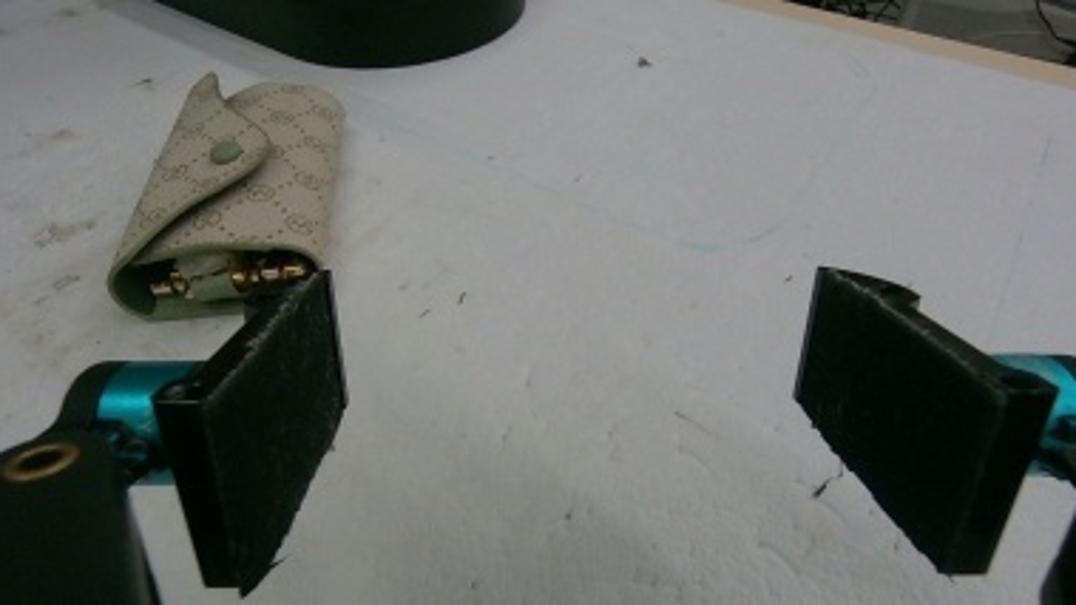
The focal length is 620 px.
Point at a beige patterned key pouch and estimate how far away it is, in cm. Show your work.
Pixel: (231, 214)
Opposite edges: (145, 188), (326, 220)
Apparent span = √((326 - 145)² + (220 - 188)²) = 184 px
Real span ≈ 5.8 cm
Depth = focal length × real span / apparent span = 620 × 5.8 / 184 = 19.5 cm
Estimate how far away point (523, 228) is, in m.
0.221
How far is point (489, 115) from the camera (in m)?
0.274
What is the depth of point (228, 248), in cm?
18.3
